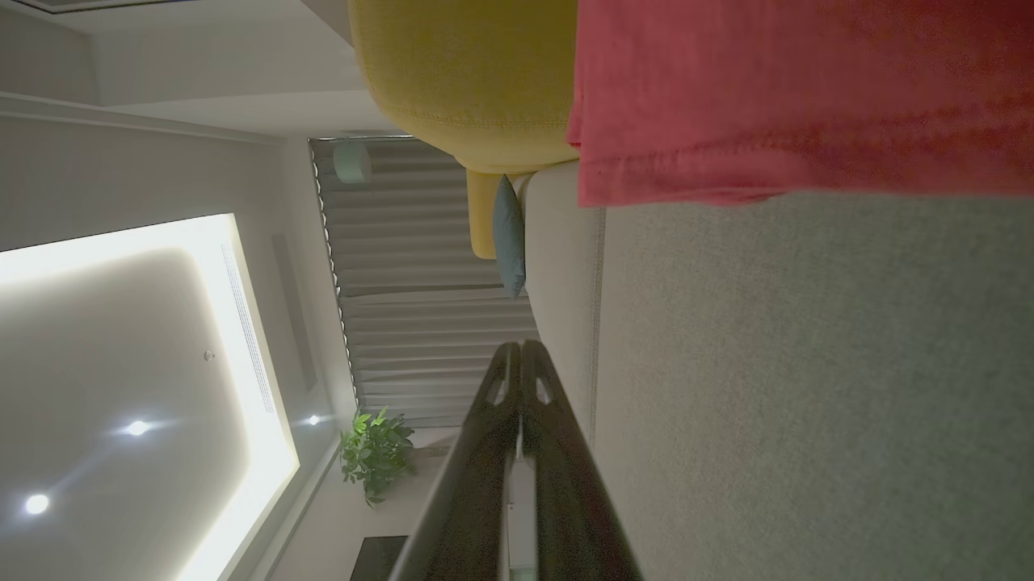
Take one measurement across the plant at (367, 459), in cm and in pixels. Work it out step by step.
Physical size ≈ 73.4 cm
Opposite edges: (345, 480), (405, 426)
Size in pixels = √((405 − 345)² + (480 − 426)²) = 81 px
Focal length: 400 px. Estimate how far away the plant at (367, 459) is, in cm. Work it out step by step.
Depth = focal length × physical size ÷ size in pixels = 400 × 73.4 ÷ 81 = 362.5 cm
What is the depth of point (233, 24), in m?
1.53
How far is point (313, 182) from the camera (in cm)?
358.1
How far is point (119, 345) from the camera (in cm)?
190.7
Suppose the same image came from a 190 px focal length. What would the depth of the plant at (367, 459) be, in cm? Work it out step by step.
Depth = focal length × physical size ÷ size in pixels = 190 × 73.4 ÷ 81 = 172.2 cm
